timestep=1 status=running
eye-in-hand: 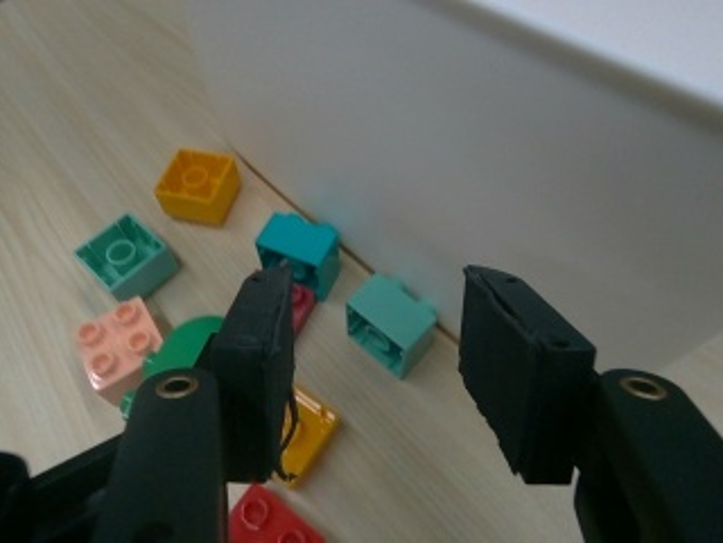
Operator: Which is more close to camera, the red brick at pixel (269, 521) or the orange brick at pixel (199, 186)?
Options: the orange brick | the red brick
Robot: the red brick
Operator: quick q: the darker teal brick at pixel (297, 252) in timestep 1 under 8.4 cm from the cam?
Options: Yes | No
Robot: No
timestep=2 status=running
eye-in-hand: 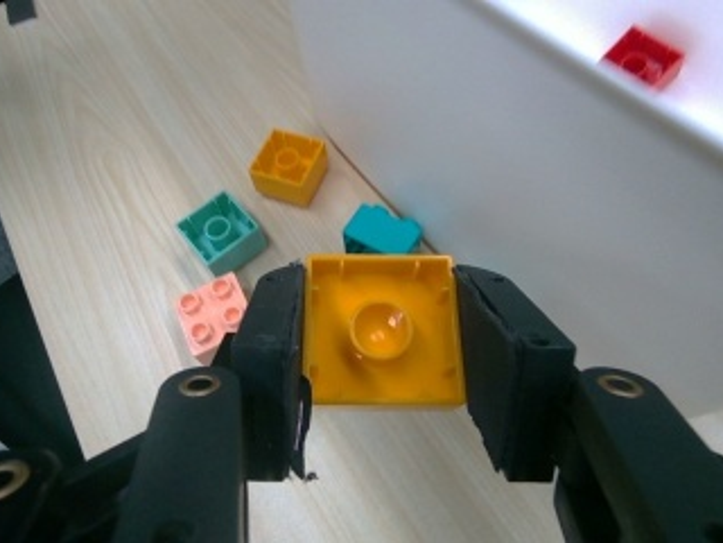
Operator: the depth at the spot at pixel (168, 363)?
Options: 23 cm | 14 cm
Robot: 23 cm
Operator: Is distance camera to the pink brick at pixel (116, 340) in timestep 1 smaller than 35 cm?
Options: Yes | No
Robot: Yes
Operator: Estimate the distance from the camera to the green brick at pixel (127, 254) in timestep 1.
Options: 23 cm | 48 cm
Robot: 23 cm
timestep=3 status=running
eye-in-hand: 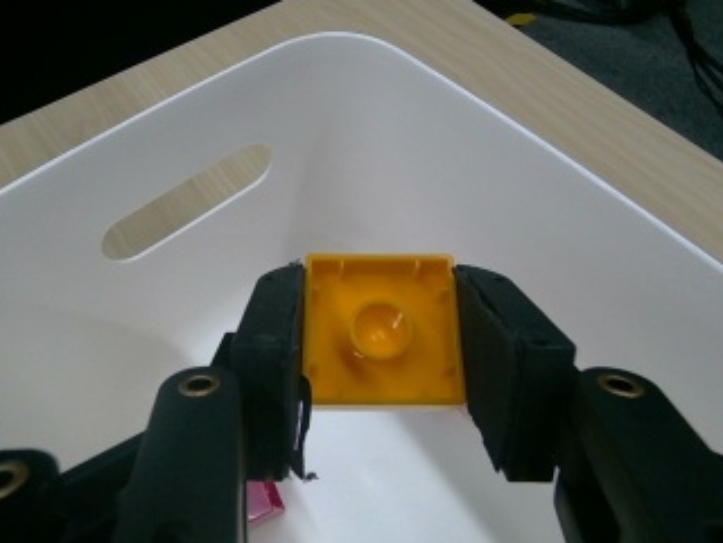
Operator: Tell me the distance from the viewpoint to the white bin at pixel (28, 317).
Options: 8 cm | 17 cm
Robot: 17 cm
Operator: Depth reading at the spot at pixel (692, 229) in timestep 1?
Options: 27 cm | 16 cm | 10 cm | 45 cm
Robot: 10 cm
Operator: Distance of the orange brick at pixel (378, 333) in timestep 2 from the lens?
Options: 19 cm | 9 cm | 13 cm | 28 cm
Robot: 9 cm
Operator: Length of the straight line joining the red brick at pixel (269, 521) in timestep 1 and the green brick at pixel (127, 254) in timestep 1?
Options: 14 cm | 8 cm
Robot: 14 cm
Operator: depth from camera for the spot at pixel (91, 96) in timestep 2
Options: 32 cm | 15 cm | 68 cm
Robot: 32 cm
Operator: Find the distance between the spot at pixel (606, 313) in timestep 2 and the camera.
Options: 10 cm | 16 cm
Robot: 16 cm
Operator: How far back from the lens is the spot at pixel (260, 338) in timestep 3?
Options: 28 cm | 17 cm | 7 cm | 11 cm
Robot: 7 cm
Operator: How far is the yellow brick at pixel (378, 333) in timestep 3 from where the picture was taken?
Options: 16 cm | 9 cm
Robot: 9 cm
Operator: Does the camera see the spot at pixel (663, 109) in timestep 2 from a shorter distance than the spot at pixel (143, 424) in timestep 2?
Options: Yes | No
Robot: Yes
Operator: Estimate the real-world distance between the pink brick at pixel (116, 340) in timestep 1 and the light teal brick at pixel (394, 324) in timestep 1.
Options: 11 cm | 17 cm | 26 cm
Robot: 11 cm
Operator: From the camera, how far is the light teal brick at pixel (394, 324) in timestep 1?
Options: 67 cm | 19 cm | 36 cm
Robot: 19 cm
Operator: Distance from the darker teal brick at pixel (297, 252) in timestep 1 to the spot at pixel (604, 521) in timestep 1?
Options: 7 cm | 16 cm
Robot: 16 cm
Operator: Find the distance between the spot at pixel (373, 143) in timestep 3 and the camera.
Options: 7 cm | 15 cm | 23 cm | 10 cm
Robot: 23 cm
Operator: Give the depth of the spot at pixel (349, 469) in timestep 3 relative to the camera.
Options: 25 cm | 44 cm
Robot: 25 cm
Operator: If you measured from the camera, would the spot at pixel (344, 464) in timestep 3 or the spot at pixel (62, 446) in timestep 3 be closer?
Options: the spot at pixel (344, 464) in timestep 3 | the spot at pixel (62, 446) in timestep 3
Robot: the spot at pixel (62, 446) in timestep 3
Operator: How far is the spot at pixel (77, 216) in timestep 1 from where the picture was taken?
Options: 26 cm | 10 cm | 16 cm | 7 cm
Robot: 26 cm
